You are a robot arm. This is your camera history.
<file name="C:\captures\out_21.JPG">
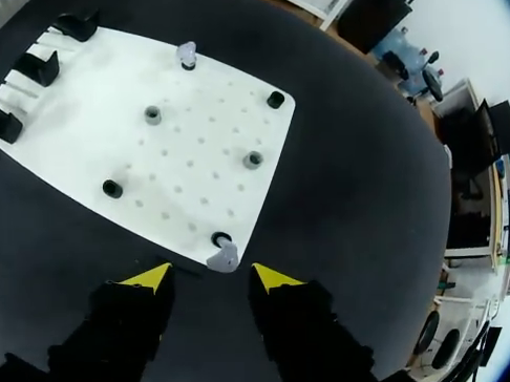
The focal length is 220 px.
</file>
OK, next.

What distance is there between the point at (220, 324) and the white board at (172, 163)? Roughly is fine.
About 5 inches.
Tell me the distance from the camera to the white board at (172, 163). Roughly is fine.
About 6 inches.
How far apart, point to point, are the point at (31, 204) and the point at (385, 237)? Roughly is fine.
About 13 inches.
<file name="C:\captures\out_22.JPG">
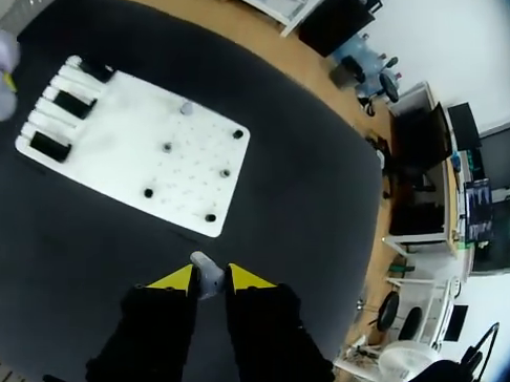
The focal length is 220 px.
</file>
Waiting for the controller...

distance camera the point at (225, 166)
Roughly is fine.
About 11 inches.
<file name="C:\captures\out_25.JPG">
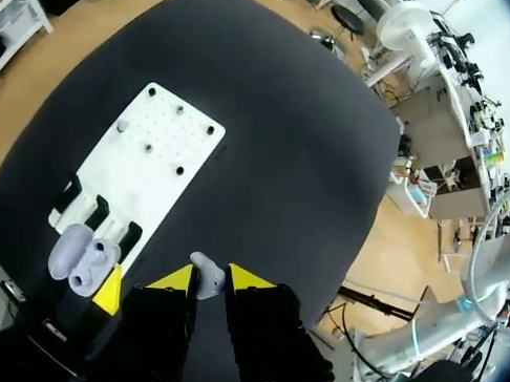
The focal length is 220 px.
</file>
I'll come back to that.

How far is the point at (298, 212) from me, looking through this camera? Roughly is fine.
About 15 inches.
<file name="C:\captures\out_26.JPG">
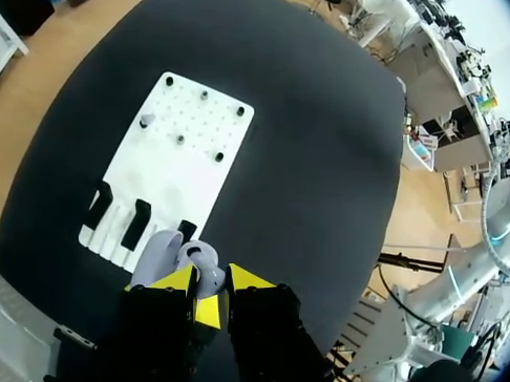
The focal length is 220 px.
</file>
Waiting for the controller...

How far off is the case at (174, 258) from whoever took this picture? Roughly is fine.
About 4 inches.
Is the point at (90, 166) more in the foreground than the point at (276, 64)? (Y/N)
Y.
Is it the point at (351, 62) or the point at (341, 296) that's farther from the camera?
The point at (351, 62).
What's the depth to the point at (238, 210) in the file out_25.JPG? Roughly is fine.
About 14 inches.
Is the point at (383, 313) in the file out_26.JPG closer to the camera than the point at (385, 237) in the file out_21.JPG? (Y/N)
N.
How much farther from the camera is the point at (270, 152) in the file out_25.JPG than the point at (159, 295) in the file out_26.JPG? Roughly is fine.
12 inches.
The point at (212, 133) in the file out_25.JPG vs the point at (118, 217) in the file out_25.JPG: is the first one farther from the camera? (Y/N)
Y.
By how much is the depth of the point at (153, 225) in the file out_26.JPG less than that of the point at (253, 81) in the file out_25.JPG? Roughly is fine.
4 inches.
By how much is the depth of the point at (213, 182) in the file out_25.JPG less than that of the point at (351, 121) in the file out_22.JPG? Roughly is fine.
58 inches.
